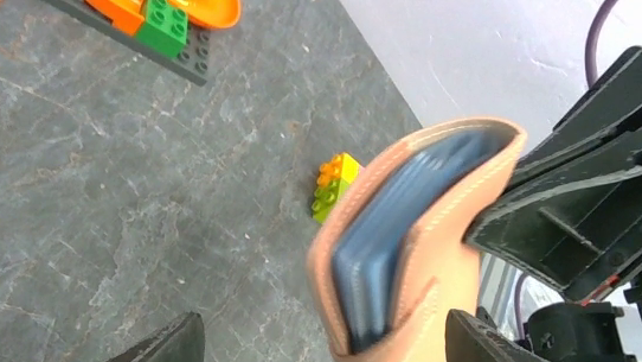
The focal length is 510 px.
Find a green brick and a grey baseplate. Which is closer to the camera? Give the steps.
Green brick: pixel (162, 33), depth ~ 36.1 cm
Grey baseplate: pixel (197, 59), depth ~ 40.3 cm
Depths: 36.1 < 40.3
Closer: green brick
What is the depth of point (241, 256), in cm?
37.3
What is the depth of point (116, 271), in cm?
30.0
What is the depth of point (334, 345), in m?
0.156
